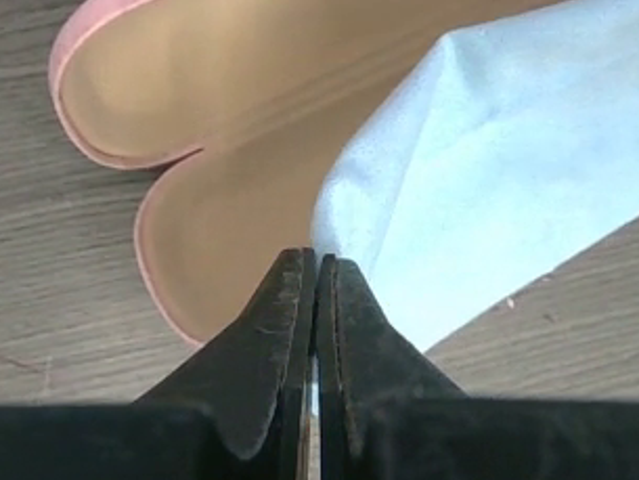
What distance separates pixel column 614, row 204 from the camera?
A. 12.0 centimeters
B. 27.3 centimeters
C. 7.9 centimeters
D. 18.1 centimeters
D

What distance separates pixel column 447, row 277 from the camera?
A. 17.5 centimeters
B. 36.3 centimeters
A

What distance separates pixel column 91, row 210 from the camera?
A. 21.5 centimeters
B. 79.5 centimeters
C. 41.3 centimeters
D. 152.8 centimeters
A

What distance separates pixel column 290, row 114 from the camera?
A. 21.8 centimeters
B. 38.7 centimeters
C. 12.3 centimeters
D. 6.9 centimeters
A

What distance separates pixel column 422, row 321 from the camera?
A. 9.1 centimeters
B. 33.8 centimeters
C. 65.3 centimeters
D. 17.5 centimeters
D

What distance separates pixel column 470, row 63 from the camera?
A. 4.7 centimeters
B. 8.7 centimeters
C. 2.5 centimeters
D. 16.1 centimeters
D

